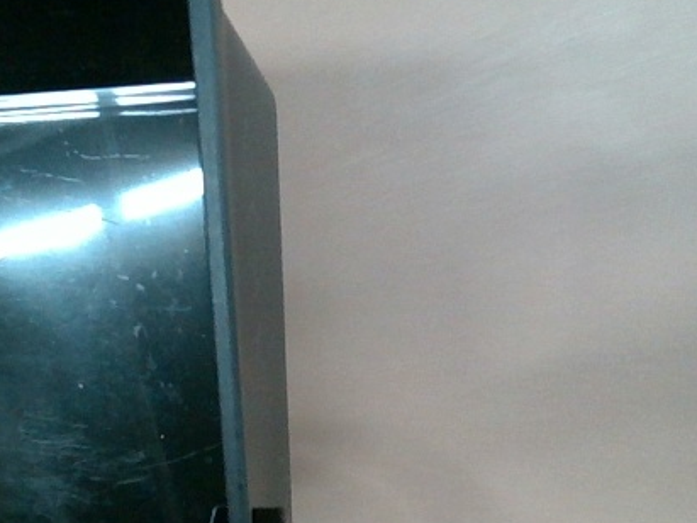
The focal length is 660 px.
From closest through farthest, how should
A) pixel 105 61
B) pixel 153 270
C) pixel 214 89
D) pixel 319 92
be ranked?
pixel 214 89, pixel 105 61, pixel 153 270, pixel 319 92

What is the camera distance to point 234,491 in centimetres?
11.8

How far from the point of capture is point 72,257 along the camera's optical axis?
214mm

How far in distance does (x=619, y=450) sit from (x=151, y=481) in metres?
0.192

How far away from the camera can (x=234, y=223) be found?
11.4 cm

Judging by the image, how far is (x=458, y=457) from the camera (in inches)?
10.89

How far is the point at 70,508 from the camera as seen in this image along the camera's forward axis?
0.226m

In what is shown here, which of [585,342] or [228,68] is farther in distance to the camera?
[585,342]

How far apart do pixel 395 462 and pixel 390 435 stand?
0.012 metres

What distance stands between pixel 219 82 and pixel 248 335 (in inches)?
1.83

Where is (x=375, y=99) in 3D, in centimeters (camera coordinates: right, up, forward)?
(1.0, 6.2, 26.0)

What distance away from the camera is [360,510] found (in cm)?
27.7

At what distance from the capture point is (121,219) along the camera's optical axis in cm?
21.2

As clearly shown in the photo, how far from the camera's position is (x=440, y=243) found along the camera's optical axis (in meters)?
0.267

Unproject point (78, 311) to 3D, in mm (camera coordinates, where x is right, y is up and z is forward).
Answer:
(-92, -17, 217)

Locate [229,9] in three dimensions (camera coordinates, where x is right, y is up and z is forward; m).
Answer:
(-0.045, 0.096, 0.252)

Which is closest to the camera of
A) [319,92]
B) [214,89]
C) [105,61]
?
[214,89]

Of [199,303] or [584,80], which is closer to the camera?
[199,303]

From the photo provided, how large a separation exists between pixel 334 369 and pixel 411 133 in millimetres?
99

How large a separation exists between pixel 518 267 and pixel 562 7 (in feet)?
0.326

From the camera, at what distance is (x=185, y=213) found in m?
0.212

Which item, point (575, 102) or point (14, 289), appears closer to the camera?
point (14, 289)

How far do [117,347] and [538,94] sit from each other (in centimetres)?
18.4
